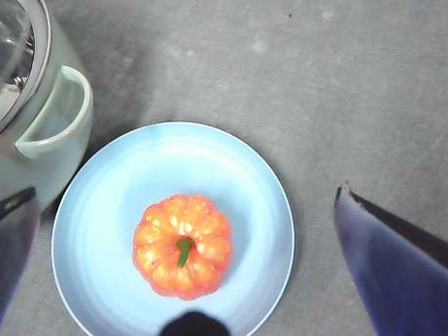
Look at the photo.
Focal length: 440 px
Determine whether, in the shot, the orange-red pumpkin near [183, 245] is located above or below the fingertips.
Below.
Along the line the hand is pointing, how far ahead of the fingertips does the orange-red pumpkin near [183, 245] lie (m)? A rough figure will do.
0.15 meters.
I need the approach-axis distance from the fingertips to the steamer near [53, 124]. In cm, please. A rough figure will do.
19 centimeters.
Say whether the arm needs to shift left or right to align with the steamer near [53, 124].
Left.
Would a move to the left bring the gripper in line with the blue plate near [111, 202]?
Yep.
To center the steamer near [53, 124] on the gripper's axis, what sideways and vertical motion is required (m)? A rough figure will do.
Left: 0.10 meters, then down: 0.05 meters.
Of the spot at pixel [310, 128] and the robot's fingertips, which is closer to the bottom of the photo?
The robot's fingertips.
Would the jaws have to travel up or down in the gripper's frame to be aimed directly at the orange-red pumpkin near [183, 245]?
Down.
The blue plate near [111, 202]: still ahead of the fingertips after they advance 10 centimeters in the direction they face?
Yep.
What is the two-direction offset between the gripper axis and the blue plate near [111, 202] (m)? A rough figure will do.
Left: 0.07 meters, then down: 0.15 meters.
